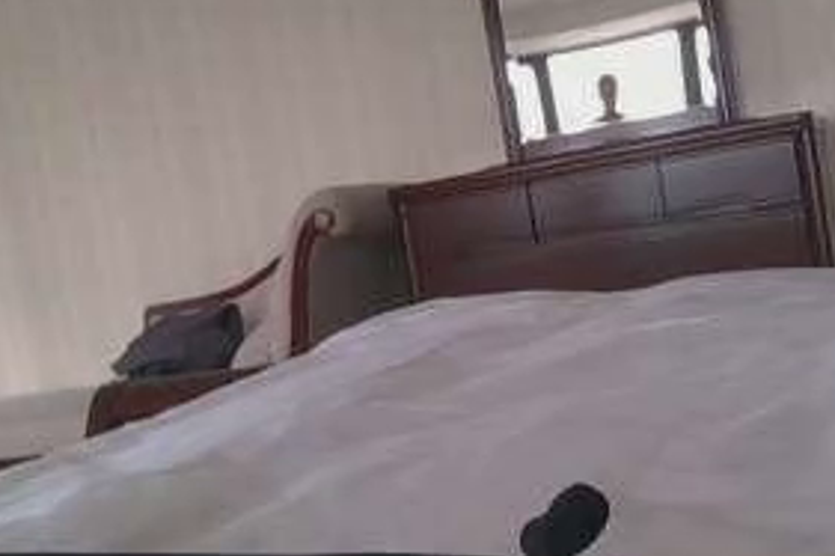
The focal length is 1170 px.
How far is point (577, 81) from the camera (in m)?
3.54
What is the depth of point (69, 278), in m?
4.27
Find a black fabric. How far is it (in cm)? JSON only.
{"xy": [191, 343], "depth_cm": 349.4}
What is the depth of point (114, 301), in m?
4.23
